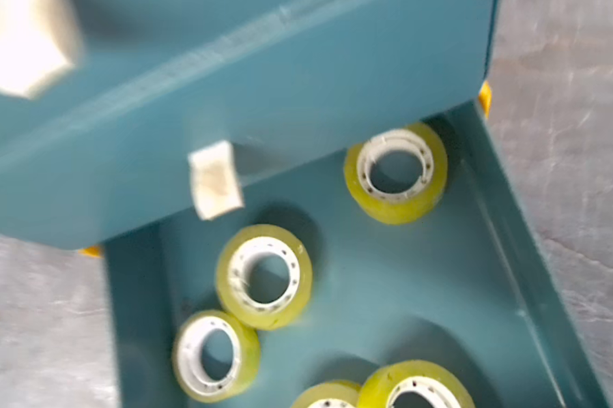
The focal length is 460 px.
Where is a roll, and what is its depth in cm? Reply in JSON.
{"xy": [394, 209], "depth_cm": 22.7}
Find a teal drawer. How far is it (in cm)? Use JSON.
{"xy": [439, 288], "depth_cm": 22.5}
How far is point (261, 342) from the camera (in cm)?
25.0
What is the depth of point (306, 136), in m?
0.161
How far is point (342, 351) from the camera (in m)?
0.234
